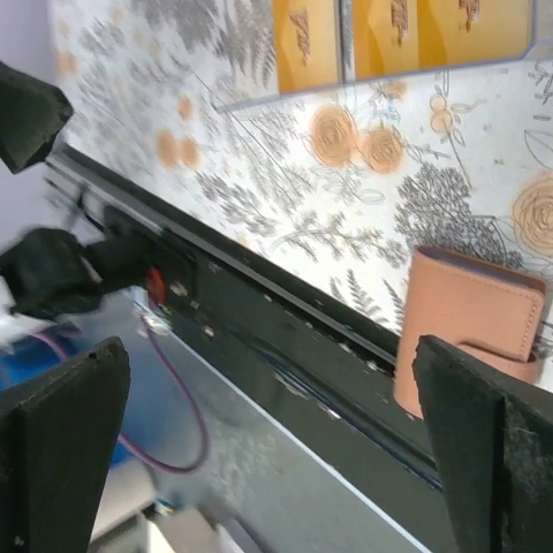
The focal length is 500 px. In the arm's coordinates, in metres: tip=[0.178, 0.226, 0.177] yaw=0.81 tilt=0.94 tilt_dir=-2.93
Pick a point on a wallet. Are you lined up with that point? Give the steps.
Wallet: pixel (475, 302)
Going straight down, the gripper lands at: (526, 228)
Offset right in the image: about -0.013 m
Offset up in the image: about -0.041 m
Image right, in the arm's axes = (cos(yaw), sin(yaw)) = (cos(0.81), sin(0.81)) = (0.689, 0.724)
Image up, in the arm's axes = (-sin(yaw), cos(yaw)) = (-0.724, 0.689)
Move = offset right * image right + offset up * image up = -0.013 * (0.689, 0.724) + (-0.041) * (-0.724, 0.689) = (0.021, -0.038) m
New position = tip + move = (0.178, 0.226) + (0.021, -0.038) = (0.199, 0.188) m
Distance to move = sqrt(0.021^2 + (-0.038)^2) = 0.043 m
Lined up (within 0.02 m)? 0.043 >= 0.02, so no
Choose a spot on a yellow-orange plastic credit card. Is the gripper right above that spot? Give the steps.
Yellow-orange plastic credit card: pixel (308, 72)
Going straight down, the gripper lands at: (526, 228)
Offset right in the image: about -0.153 m
Offset up in the image: about 0.074 m
Image right, in the arm's axes = (cos(yaw), sin(yaw)) = (cos(0.81), sin(0.81)) = (0.689, 0.724)
Image up, in the arm's axes = (-sin(yaw), cos(yaw)) = (-0.724, 0.689)
Move = offset right * image right + offset up * image up = -0.153 * (0.689, 0.724) + 0.074 * (-0.724, 0.689) = (-0.159, -0.060) m
New position = tip + move = (0.178, 0.226) + (-0.159, -0.060) = (0.019, 0.166) m
Distance to move = sqrt((-0.159)^2 + (-0.060)^2) = 0.170 m
Lined up (within 0.02 m)? 0.170 >= 0.02, so no
